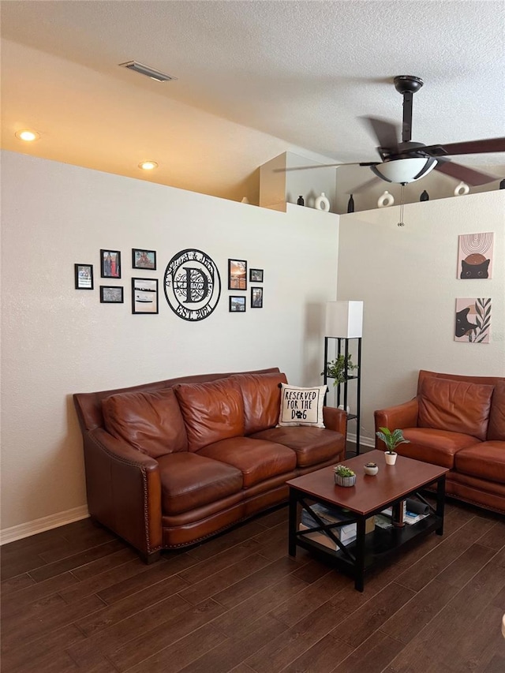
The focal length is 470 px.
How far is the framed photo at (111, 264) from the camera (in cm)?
352.1
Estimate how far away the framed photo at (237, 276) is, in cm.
447.7
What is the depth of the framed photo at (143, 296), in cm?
375.0
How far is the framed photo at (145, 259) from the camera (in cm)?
373.2
